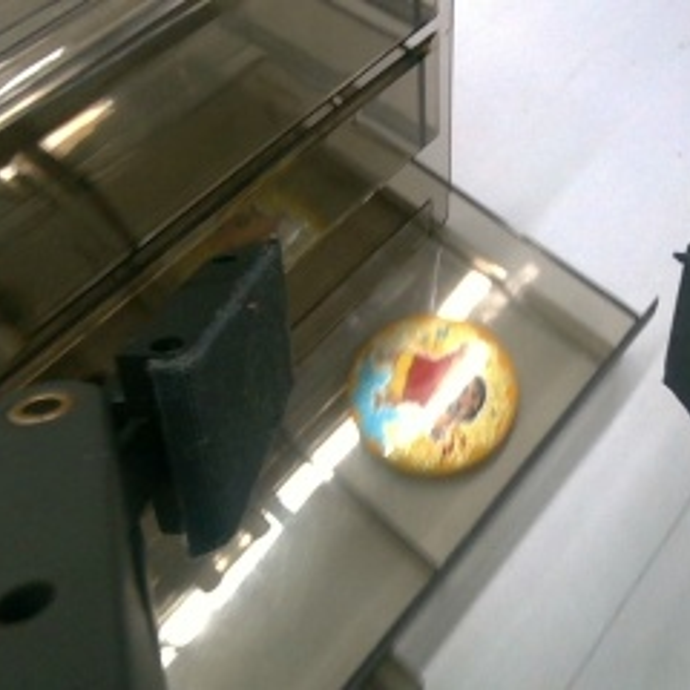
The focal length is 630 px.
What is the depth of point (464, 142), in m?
0.21
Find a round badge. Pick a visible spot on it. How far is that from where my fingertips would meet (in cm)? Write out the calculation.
Where the fingertips would meet: at (467, 318), depth ≈ 10.8 cm
Round badge: at (432, 375), depth ≈ 16.4 cm
Ahead = object depth - fingertip depth = 16.4 - 10.8 = 5.6 cm
Right of the fingertips ≈ -0.7 cm
Down from the fingertips ≈ 1.2 cm
Total distance = sqrt(ahead^2 + right^2 + down^2) = sqrt(5.6^2 + (-0.7)^2 + 1.2^2) = 5.8 cm
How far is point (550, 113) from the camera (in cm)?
21.8
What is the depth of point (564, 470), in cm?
16.1
